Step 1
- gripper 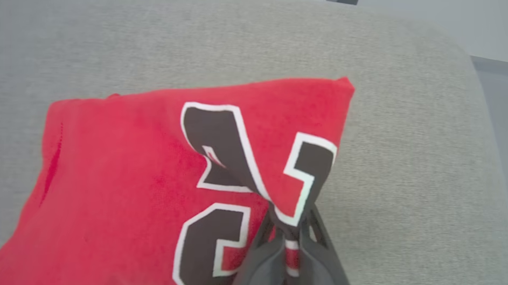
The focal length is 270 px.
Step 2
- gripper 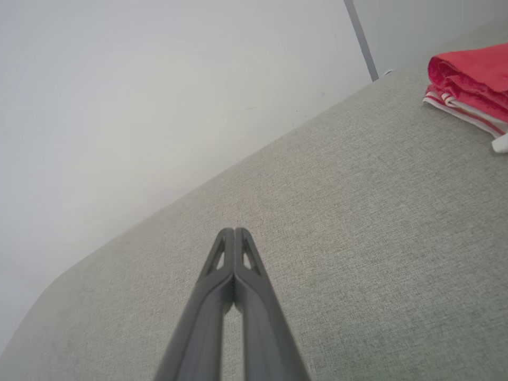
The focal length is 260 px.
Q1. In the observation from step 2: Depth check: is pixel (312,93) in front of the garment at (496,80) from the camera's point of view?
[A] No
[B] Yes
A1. [A] No

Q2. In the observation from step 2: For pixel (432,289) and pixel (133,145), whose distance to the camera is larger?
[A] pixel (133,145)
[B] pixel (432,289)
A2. [A] pixel (133,145)

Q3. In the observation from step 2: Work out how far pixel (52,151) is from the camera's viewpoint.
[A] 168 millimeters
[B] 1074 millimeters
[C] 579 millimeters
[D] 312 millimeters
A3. [C] 579 millimeters

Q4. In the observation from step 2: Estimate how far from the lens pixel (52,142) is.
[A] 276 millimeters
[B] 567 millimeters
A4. [B] 567 millimeters

